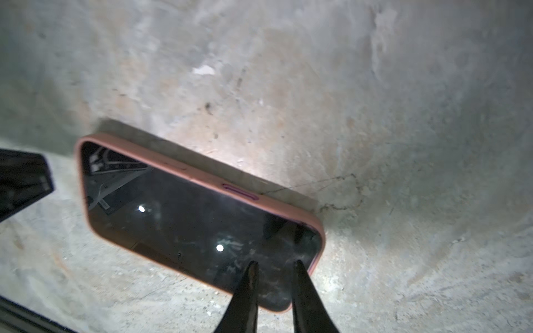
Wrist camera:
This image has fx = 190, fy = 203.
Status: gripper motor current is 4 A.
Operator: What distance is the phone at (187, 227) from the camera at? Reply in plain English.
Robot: The distance from the camera to the phone at (187, 227) is 116 mm.
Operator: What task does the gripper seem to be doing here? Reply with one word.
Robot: Grasping
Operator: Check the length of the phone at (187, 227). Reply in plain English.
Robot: Along its longest axis, the phone at (187, 227) measures 151 mm.
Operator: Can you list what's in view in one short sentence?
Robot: A phone in a pink case lies on a mottled grey surface, with dark gripper fingers at the bottom and a black object at the left edge.
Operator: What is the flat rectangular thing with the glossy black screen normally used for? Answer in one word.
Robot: Communication
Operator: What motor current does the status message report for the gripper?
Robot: 4 A
